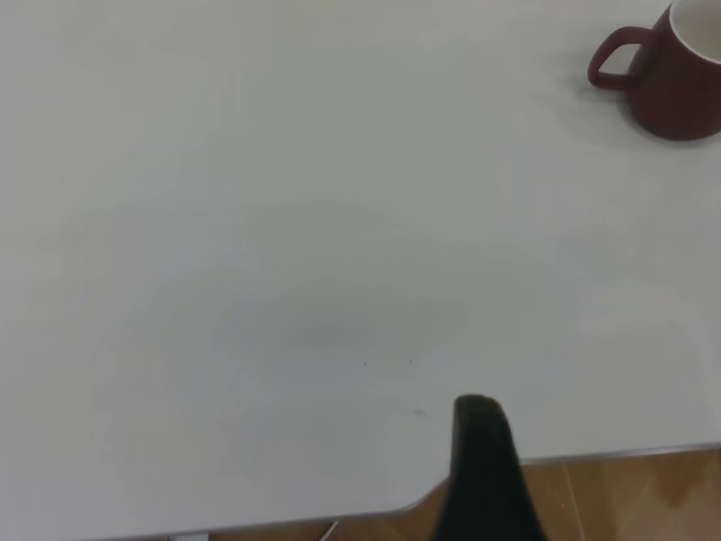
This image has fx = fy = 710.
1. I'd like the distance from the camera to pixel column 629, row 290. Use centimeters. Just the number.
52.0
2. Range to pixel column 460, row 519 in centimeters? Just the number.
9.0
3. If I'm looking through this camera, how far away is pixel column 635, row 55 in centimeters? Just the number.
57.9
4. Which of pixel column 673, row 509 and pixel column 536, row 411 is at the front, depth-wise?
pixel column 536, row 411
